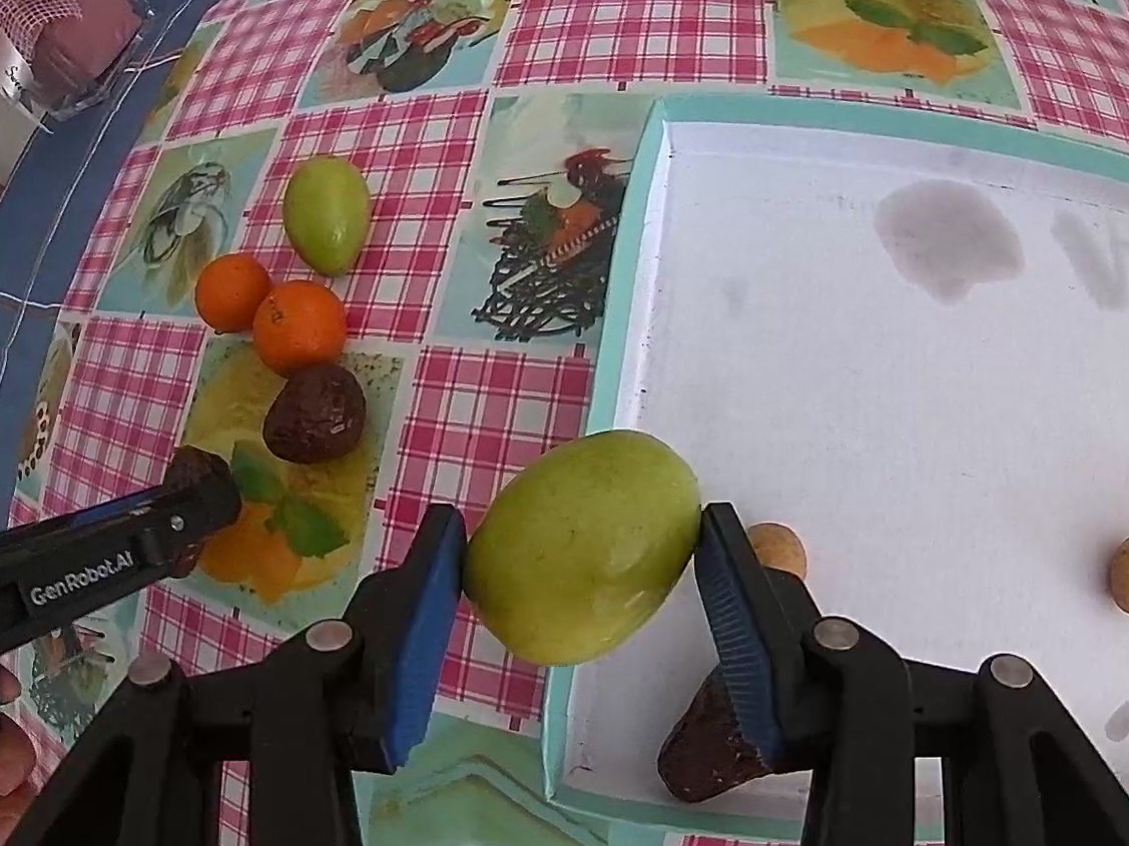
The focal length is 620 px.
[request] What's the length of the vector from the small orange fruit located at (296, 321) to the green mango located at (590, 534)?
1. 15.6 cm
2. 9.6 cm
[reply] 1.
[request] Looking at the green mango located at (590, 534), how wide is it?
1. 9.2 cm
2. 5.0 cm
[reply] 2.
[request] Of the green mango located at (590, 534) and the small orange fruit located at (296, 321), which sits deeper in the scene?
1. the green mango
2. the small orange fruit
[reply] 2.
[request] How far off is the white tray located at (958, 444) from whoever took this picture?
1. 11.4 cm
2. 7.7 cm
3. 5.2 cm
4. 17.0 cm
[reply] 4.
